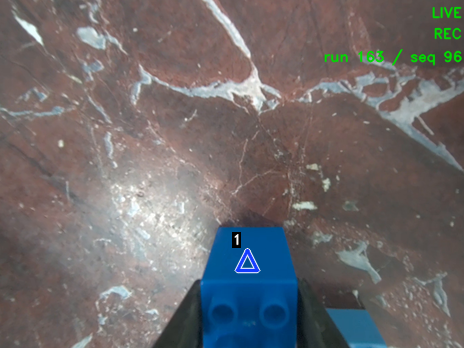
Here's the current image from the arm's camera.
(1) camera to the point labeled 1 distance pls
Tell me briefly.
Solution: Estimated at 8.7 cm.
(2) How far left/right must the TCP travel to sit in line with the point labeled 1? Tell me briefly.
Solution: Just about 0.1 cm to the left.
